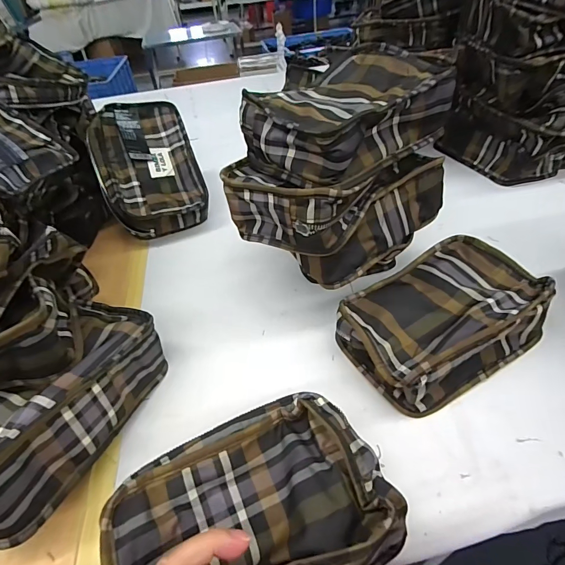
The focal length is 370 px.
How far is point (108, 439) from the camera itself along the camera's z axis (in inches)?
12.02

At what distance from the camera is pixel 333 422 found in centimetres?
26.8

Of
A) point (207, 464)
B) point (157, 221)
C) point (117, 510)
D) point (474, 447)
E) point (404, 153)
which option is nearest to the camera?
point (117, 510)

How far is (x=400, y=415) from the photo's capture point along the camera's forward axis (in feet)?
1.047

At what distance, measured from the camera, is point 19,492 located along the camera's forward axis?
0.243 metres

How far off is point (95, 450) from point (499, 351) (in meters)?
0.362

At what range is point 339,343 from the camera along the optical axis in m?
0.382

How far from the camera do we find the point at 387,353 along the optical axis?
12.52 inches

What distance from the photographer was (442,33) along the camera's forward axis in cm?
74.2

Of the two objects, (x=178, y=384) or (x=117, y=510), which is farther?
(x=178, y=384)

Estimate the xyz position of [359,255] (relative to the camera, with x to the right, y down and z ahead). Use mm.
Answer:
(78, -27, 369)

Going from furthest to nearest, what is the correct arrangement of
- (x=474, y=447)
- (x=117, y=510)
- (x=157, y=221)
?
(x=157, y=221), (x=474, y=447), (x=117, y=510)

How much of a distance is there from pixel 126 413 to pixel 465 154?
0.679m

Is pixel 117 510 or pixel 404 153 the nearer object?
pixel 117 510

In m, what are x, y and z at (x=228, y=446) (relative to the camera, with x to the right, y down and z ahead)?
(-0.040, 0.121, 0.271)

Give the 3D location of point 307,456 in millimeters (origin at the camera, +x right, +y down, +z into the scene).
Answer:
(18, 126, 266)

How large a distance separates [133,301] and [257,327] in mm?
174

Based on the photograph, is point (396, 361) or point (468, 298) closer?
point (396, 361)

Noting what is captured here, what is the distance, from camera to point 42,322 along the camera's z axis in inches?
11.00

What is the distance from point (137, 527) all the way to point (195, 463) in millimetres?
50

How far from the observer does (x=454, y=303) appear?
357mm

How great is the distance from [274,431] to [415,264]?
236 mm

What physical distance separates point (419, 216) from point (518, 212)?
334 mm
